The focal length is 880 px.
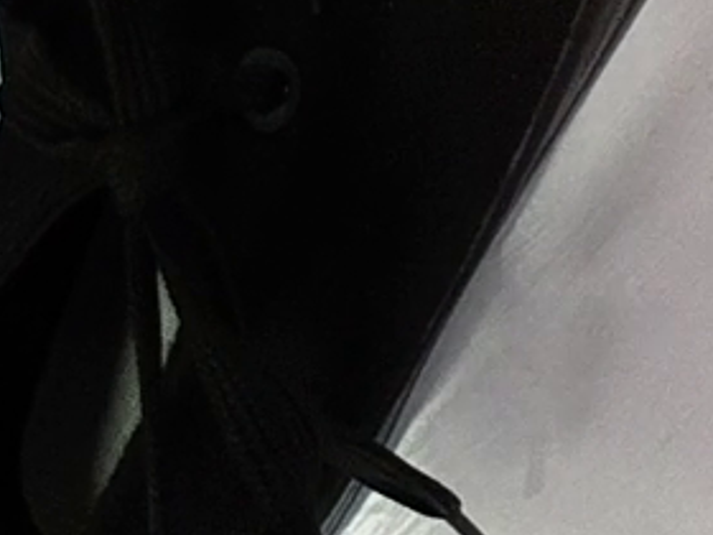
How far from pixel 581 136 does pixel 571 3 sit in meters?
0.036

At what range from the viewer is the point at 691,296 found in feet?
0.453

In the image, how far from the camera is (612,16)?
0.377ft

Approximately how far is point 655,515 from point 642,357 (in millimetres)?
28

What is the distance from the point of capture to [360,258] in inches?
4.45

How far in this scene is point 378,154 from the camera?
0.366ft

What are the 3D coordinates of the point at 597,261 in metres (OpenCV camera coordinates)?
(0.040, 0.000, 0.142)

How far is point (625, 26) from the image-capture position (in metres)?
0.133

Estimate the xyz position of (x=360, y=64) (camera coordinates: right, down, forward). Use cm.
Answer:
(0.1, -2.5, 10.8)

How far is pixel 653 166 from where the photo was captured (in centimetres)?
13.8

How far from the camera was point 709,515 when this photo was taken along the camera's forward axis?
0.460 feet

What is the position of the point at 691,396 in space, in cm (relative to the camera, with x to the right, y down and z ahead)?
(5.6, 2.2, 13.9)

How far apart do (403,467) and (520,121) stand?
66 millimetres

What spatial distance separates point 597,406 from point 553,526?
2.3 cm

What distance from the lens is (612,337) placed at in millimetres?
143

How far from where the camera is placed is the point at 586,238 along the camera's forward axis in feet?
0.465
